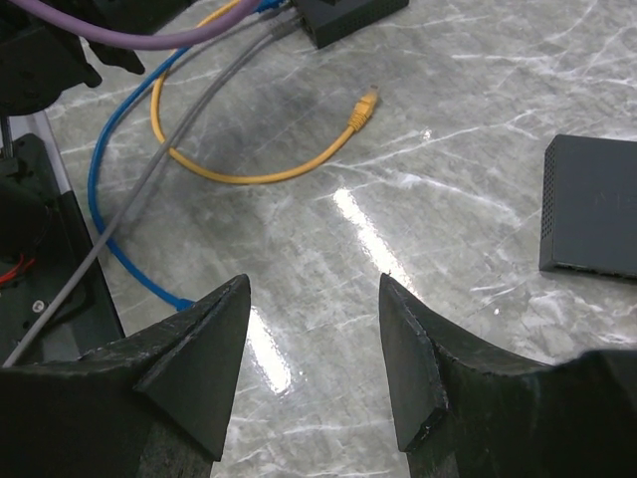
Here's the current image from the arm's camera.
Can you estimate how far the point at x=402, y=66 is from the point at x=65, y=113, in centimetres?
34.5
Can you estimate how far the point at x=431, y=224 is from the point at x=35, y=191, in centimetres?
35.5
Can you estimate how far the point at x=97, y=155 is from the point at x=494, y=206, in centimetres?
36.0
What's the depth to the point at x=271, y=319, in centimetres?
30.0
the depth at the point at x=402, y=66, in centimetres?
35.9
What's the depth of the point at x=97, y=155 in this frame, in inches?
14.6
